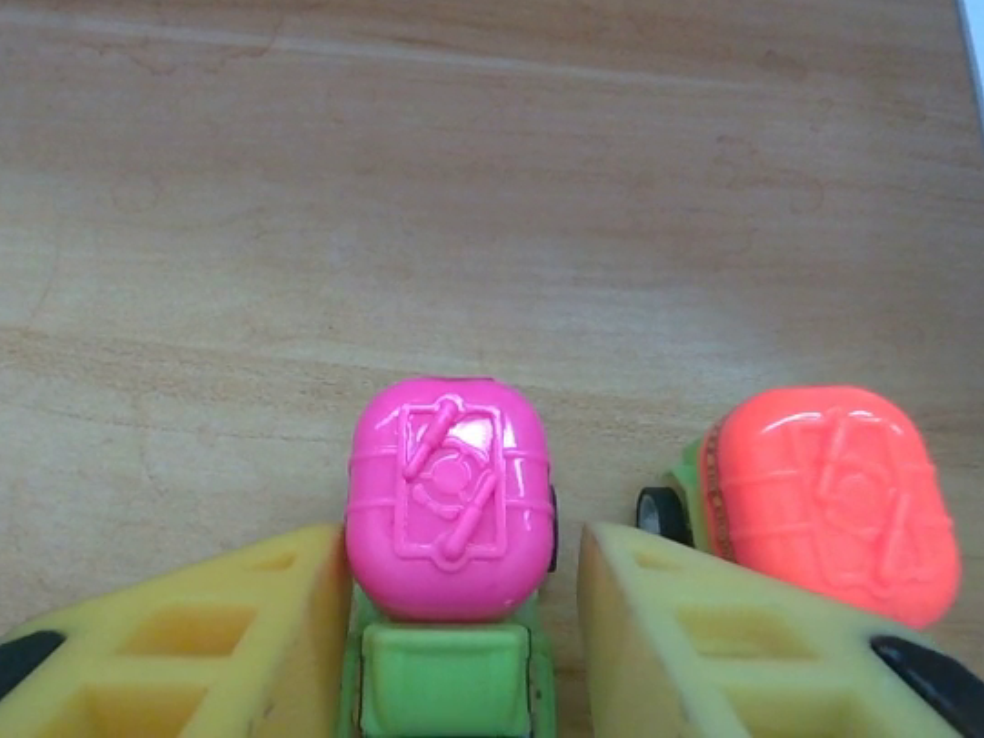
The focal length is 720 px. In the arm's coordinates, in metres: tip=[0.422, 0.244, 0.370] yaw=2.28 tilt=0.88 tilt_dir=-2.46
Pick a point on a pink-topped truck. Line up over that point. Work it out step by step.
Pink-topped truck: pixel (450, 504)
Where the gripper would land: (466, 557)
Offset right in the picture: about -0.002 m
Offset up in the picture: about 0.005 m
Picture right, in the arm's axes = (cos(yaw), sin(yaw)) = (cos(2.28), sin(2.28)) = (-0.651, 0.759)
Picture up, in the arm's axes = (-sin(yaw), cos(yaw)) = (-0.759, -0.651)
Move = offset right * picture right + offset up * picture up = -0.002 * (-0.651, 0.759) + 0.005 * (-0.759, -0.651) = (-0.002, -0.005) m
Goal = tip + move = (0.422, 0.244) + (-0.002, -0.005) = (0.420, 0.239) m
Distance to move = sqrt((-0.002)^2 + (-0.005)^2) = 0.005 m
Lined up before the move (within 0.02 m)? 0.005 < 0.02, so yes
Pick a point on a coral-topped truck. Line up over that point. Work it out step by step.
Coral-topped truck: pixel (826, 504)
Where the gripper would land: (466, 557)
Offset right in the picture: about 0.041 m
Offset up in the picture: about 0.005 m
Picture right, in the arm's axes = (cos(yaw), sin(yaw)) = (cos(2.28), sin(2.28)) = (-0.651, 0.759)
Picture up, in the arm's axes = (-sin(yaw), cos(yaw)) = (-0.759, -0.651)
Move = offset right * picture right + offset up * picture up = 0.041 * (-0.651, 0.759) + 0.005 * (-0.759, -0.651) = (-0.030, 0.028) m
Goal = tip + move = (0.422, 0.244) + (-0.030, 0.028) = (0.392, 0.272) m
Distance to move = sqrt((-0.030)^2 + 0.028^2) = 0.041 m
Lined up before the move (within 0.02 m)? 0.041 >= 0.02, so no
